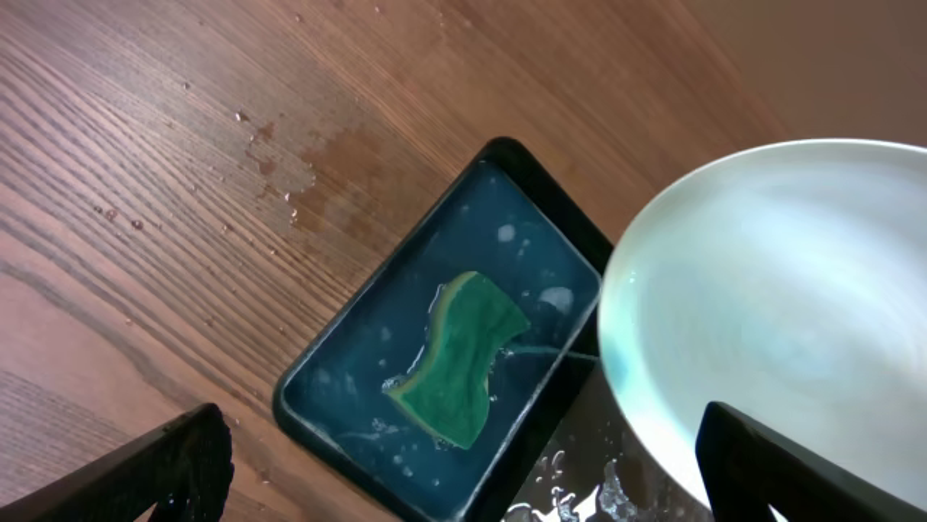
(1) Is the basin at [364, 334] left or right of the gripper, and by how much? Roughly is fine.
Solution: left 7 cm
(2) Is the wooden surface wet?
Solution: Yes, it has water drops on it.
(3) How far away from the viewer does the sponge at [461, 355] sit? Roughly is fine.
Solution: 37 cm
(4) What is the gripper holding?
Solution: The gripper doesn't appear to be holding anything between its jaws.
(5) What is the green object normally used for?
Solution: Scrubbing and washing dishes.
(6) Let me know the depth of the basin at [364, 334]. Roughly is fine.
Solution: 34 cm
